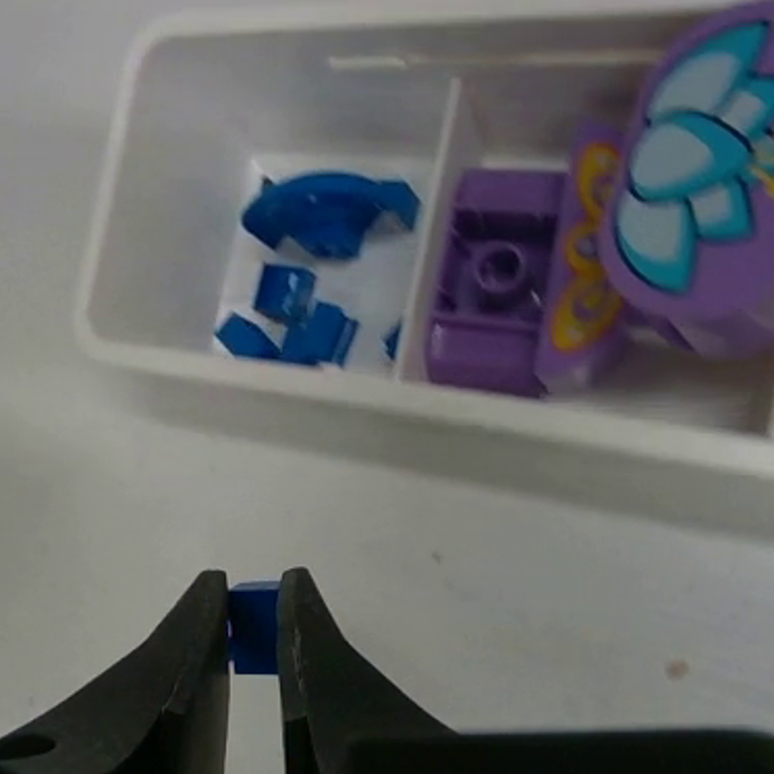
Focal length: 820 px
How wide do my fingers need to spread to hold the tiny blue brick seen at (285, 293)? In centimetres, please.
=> 1.8 centimetres
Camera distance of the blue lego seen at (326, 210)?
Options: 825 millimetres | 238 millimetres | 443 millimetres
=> 238 millimetres
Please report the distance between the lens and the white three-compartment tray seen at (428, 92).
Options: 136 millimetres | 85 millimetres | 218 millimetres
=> 218 millimetres
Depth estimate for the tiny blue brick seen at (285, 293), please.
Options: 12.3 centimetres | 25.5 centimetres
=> 25.5 centimetres
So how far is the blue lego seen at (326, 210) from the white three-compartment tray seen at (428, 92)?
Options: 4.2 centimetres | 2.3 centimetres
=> 4.2 centimetres
